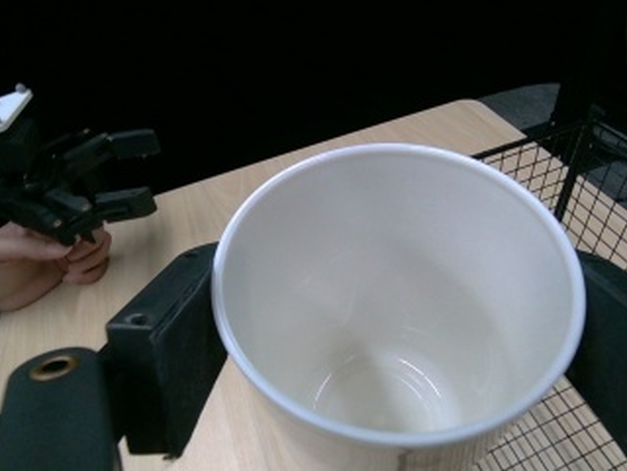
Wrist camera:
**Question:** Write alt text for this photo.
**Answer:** A black gripper holds an empty white cup over a light wood table, with a black wire basket on the right and a hand with another black gripper on the left.

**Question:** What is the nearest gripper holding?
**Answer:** An empty white cup

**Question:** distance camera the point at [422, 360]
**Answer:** 13.3 cm

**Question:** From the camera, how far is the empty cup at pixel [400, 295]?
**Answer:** 12.4 cm

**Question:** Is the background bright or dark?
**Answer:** The background behind the table is very dark, almost black.

